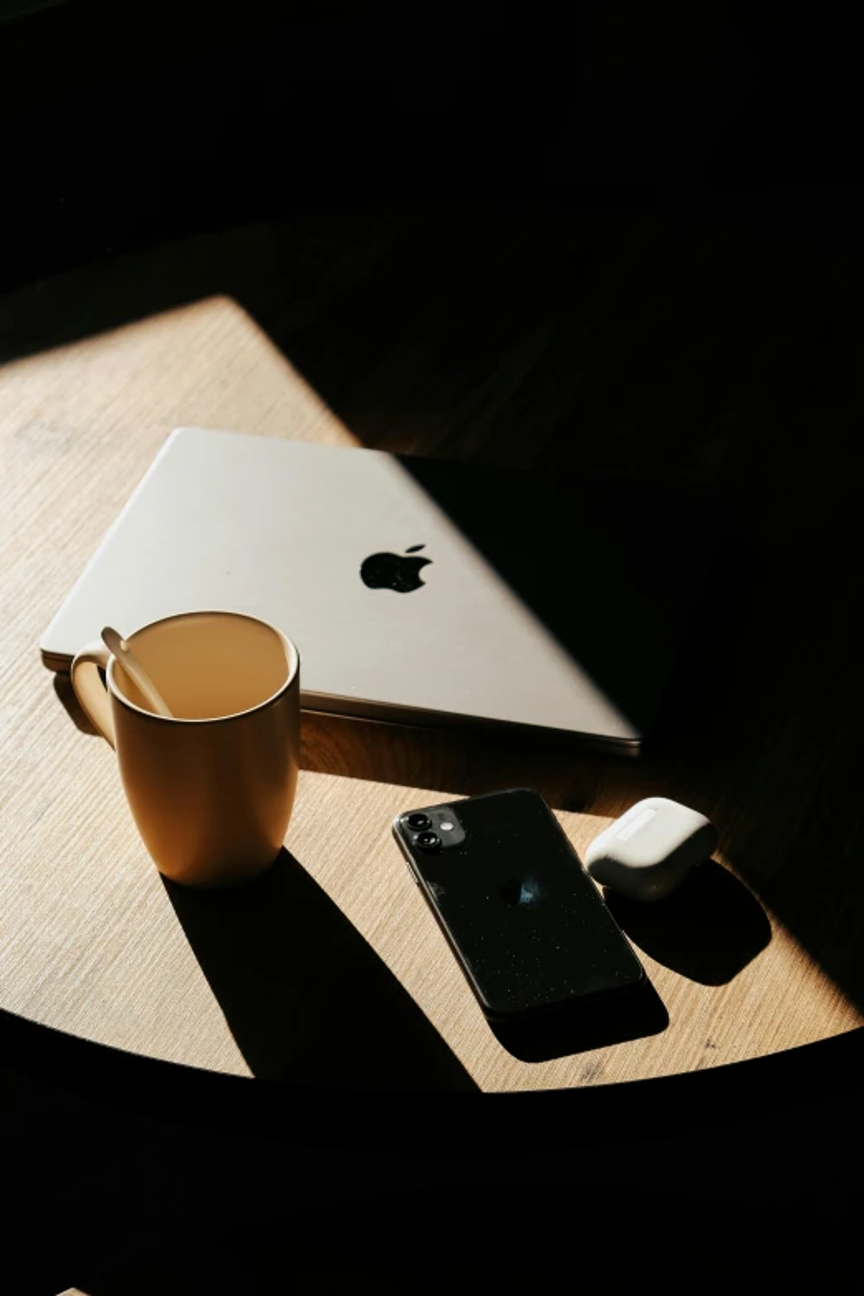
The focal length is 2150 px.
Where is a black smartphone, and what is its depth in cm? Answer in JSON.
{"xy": [517, 904], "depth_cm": 100.1}
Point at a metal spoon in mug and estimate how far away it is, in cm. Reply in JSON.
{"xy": [134, 671], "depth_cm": 98.7}
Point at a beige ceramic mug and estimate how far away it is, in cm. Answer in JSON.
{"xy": [204, 742], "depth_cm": 95.1}
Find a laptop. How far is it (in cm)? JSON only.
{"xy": [412, 581], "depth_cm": 118.4}
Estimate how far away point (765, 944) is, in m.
0.996
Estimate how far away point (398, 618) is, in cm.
115.6
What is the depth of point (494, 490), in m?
1.269
